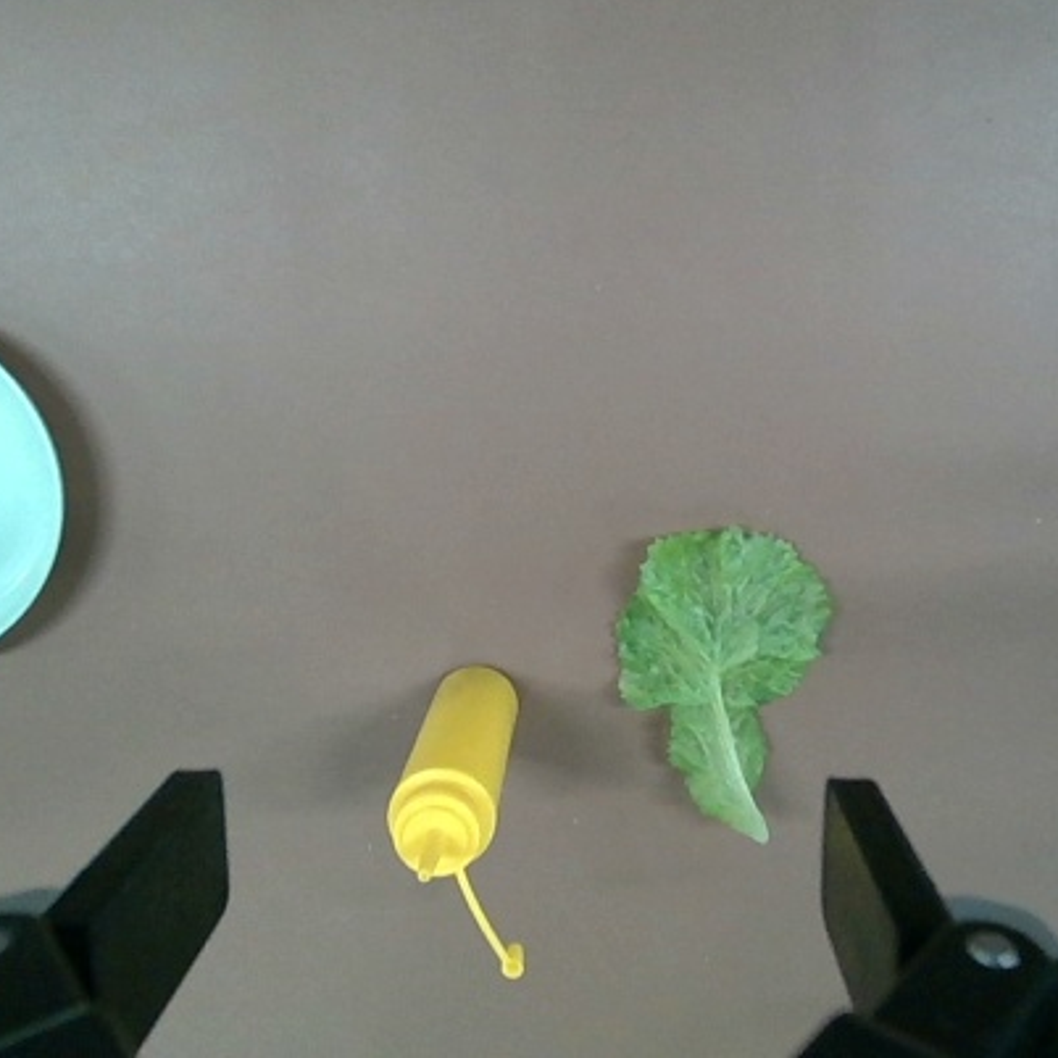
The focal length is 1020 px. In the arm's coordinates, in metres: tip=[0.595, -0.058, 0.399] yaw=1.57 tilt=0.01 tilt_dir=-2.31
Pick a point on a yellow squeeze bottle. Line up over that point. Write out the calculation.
Yellow squeeze bottle: at (446, 801)
Where the gripper would land: (578, 459)
Offset right in the image ~ -0.055 m
Offset up in the image ~ -0.126 m
Image right, in the arm's axes = (cos(yaw), sin(yaw)) = (cos(1.57), sin(1.57)) = (0.001, 1.000)
Image up, in the arm's axes = (-sin(yaw), cos(yaw)) = (-1.000, 0.001)
Move = offset right * image right + offset up * image up = -0.055 * (0.001, 1.000) + (-0.126) * (-1.000, 0.001) = (0.126, -0.055) m
New position = tip + move = (0.595, -0.058) + (0.126, -0.055) = (0.721, -0.113) m
Length of the move = sqrt(0.126**2 + (-0.055)**2) = 0.137 m
Lined up before the move (within 0.02 m)? 0.137 >= 0.02, so no
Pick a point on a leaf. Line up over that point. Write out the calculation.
Leaf: at (727, 617)
Where the gripper would land: (578, 459)
Offset right in the image ~ 0.080 m
Offset up in the image ~ -0.085 m
Image right, in the arm's axes = (cos(yaw), sin(yaw)) = (cos(1.57), sin(1.57)) = (0.001, 1.000)
Image up, in the arm's axes = (-sin(yaw), cos(yaw)) = (-1.000, 0.001)
Move = offset right * image right + offset up * image up = 0.080 * (0.001, 1.000) + (-0.085) * (-1.000, 0.001) = (0.085, 0.080) m
New position = tip + move = (0.595, -0.058) + (0.085, 0.080) = (0.680, 0.022) m
Length of the move = sqrt(0.085**2 + 0.080**2) = 0.117 m
Lined up before the move (within 0.02 m)? 0.117 >= 0.02, so no
